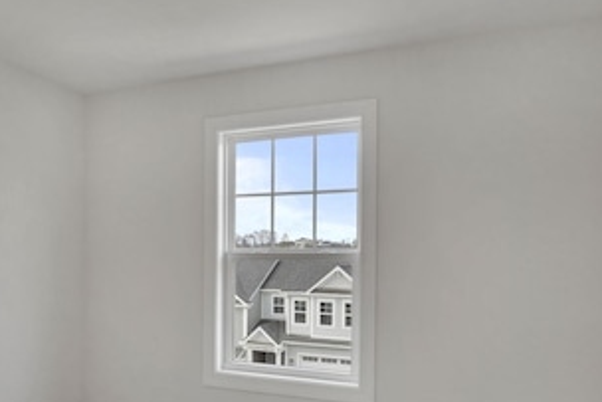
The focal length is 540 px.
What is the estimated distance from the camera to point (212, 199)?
11.1ft

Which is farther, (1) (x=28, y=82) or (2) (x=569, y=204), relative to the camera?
(1) (x=28, y=82)

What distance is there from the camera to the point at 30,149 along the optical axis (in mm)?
3225

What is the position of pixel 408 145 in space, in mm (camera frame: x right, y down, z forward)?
(550, -272, 3035)

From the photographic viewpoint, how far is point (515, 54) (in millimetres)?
2921

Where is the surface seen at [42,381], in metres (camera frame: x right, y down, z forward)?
(-1.67, 1.16, 3.18)

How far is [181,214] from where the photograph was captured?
3426mm

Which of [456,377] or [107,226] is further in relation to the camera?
[107,226]

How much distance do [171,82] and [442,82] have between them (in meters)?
1.66

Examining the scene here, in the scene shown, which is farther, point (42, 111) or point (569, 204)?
point (42, 111)

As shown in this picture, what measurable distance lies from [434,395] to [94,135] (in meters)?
2.74

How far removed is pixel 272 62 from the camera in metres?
3.28

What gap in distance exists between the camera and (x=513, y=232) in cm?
282

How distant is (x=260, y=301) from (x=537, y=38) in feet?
6.62

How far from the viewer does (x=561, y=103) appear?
2.82 m

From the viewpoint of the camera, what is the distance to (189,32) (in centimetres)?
282

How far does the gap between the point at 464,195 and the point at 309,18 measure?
3.83 feet

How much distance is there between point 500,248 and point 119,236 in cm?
233

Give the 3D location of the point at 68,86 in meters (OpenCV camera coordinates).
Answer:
(-1.57, -0.75, 3.55)

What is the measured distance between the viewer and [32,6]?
96.7 inches

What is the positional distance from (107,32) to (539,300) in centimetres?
252
